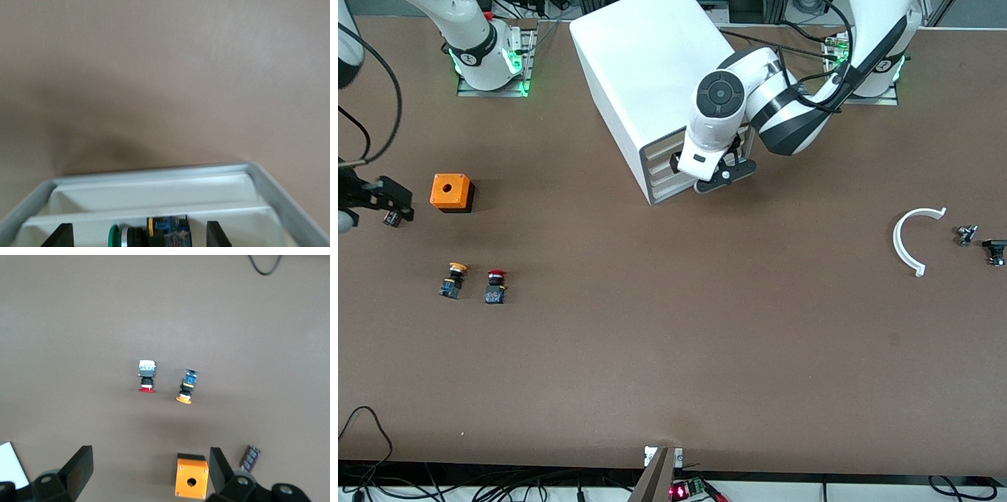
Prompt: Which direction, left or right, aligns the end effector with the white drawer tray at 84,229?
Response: left

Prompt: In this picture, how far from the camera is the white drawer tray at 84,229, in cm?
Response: 22.8 cm

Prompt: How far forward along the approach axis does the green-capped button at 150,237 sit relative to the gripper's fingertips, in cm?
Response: 3.1 cm

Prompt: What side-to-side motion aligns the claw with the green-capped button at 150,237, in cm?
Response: right: 0.6 cm

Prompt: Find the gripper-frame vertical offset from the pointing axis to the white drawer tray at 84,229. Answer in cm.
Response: down: 3.3 cm

